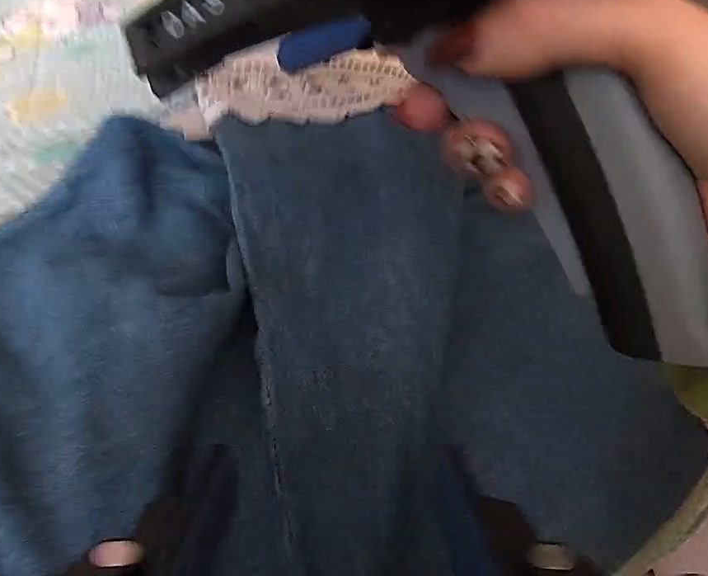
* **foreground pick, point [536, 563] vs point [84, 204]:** point [536, 563]
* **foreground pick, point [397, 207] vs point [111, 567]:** point [111, 567]
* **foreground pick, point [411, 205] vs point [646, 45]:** point [646, 45]
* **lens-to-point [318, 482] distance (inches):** 5
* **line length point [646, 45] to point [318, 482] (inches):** 5
